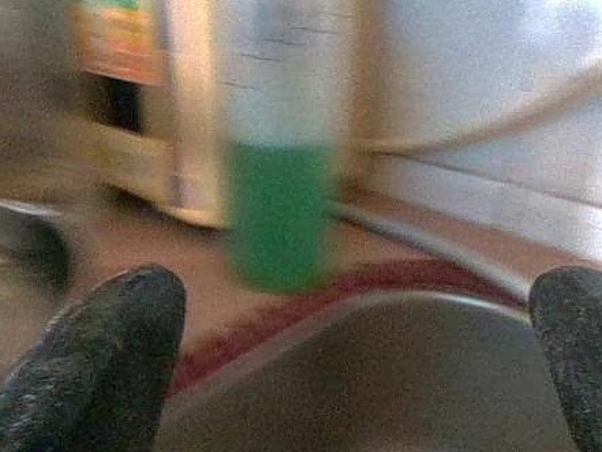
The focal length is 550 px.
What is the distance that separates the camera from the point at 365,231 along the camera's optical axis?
15.21 inches

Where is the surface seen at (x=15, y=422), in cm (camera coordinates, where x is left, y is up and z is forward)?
(3.0, -2.0, 5.7)

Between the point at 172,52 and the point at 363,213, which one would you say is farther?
the point at 363,213

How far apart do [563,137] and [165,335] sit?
33.7 cm

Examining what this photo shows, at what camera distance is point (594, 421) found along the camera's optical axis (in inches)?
2.92

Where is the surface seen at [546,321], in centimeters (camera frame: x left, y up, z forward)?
(-4.2, -1.6, 9.1)

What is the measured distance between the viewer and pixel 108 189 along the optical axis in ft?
1.312

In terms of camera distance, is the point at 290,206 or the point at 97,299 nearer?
the point at 97,299

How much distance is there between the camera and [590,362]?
7.6cm

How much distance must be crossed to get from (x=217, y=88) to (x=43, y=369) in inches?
9.31

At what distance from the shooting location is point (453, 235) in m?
0.388

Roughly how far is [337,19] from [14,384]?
24.0cm

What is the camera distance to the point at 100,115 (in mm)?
374

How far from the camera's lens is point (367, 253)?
0.357 metres

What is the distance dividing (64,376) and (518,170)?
367mm

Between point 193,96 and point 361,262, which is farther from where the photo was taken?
point 361,262

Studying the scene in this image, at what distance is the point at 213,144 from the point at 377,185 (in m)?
0.184

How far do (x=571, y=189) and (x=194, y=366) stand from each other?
267mm

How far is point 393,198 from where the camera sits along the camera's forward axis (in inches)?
17.60

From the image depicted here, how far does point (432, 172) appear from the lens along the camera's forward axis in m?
0.423

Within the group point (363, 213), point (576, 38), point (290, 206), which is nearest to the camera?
point (290, 206)

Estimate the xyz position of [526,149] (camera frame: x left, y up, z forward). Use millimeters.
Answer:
(-154, 52, 372)

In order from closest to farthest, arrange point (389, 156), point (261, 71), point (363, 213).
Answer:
point (261, 71), point (363, 213), point (389, 156)
